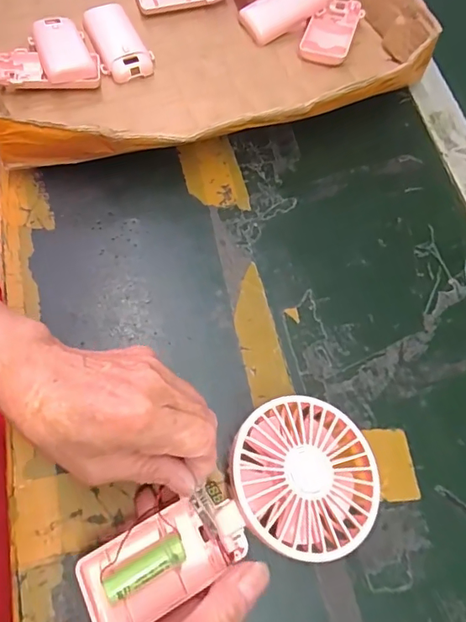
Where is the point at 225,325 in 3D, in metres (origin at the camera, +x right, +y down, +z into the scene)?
(-0.007, 0.009, 0.375)

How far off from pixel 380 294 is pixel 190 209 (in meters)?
0.17

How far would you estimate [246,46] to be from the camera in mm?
446

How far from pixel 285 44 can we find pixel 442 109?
6.50 inches

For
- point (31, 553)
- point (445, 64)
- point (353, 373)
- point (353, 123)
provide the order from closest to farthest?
1. point (31, 553)
2. point (353, 373)
3. point (353, 123)
4. point (445, 64)

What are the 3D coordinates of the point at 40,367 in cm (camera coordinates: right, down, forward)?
(-10.8, 3.1, 26.4)

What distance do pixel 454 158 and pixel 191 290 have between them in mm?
277

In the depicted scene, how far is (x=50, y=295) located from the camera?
35.7cm

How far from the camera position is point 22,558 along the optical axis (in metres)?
0.31

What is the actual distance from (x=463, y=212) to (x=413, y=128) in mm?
91

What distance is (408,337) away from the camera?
0.40 metres

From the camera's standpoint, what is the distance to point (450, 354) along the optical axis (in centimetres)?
39.8

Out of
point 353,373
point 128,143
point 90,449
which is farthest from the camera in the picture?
point 353,373

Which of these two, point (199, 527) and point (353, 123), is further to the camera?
point (353, 123)

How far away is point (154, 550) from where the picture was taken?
302 millimetres

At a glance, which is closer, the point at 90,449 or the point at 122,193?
the point at 90,449

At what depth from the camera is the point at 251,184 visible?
1.355ft

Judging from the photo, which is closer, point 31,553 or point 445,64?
point 31,553

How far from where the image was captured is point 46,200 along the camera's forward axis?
1.226 ft

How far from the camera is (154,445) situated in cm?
25.4

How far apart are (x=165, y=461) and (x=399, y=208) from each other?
295mm

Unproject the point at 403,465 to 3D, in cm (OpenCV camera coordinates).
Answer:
(11.5, 10.3, 36.9)

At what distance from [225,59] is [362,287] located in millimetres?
252
